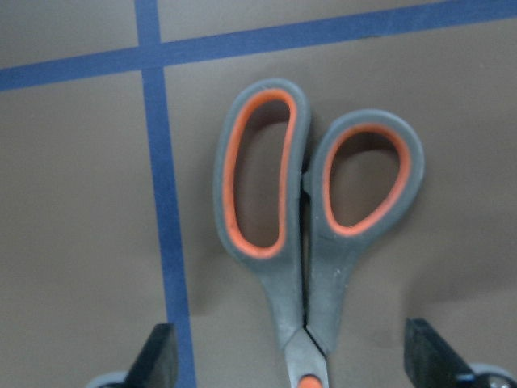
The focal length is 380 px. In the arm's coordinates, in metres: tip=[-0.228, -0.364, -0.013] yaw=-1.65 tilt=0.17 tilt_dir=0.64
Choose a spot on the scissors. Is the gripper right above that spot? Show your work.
Scissors: pixel (292, 279)
Where the gripper would land: (288, 330)
Error right in the image ~ 0.003 m
Error up in the image ~ 0.025 m
Image right, in the arm's axes = (cos(yaw), sin(yaw)) = (cos(-1.65), sin(-1.65)) = (-0.079, -0.997)
Image up, in the arm's axes = (-sin(yaw), cos(yaw)) = (0.997, -0.079)
Move = error right * image right + error up * image up = 0.003 * (-0.079, -0.997) + 0.025 * (0.997, -0.079) = (0.025, -0.005) m
Target = tip + move = (-0.228, -0.364) + (0.025, -0.005) = (-0.203, -0.369) m
Length of the move = sqrt(0.025**2 + (-0.005)**2) = 0.025 m
Lined up (within 0.02 m)? 0.025 >= 0.02, so no
